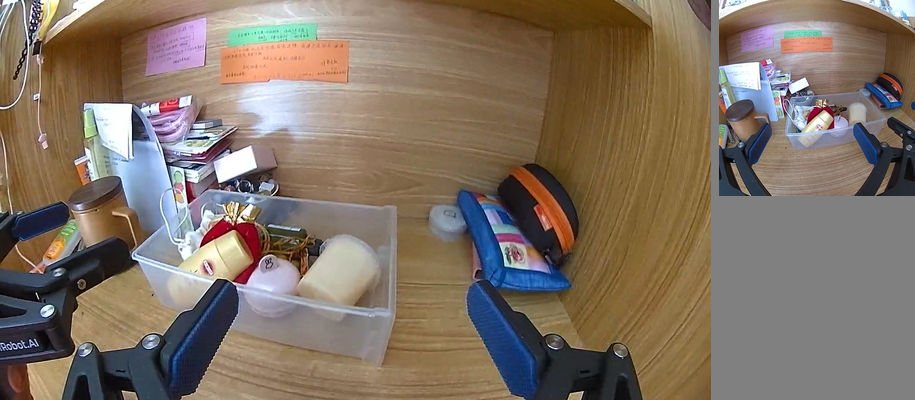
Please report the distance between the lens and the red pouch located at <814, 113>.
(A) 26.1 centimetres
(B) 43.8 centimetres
(A)
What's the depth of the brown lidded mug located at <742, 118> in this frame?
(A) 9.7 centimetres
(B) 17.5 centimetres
(B)
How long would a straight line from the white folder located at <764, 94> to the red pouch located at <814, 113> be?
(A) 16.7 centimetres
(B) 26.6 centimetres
(A)
